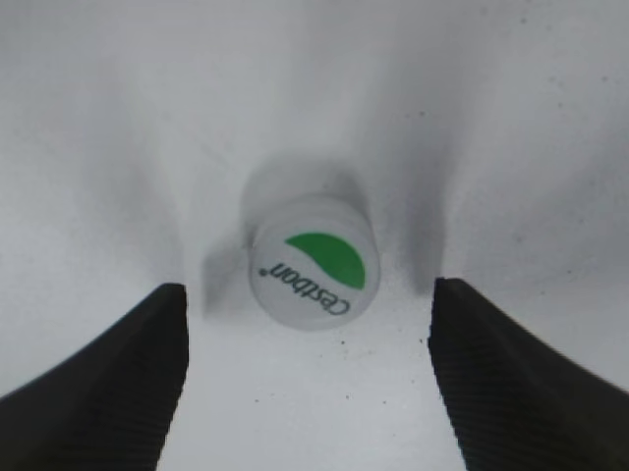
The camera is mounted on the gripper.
The cap seen at (x=313, y=259) sits 2 centimeters from the gripper's fingertips.
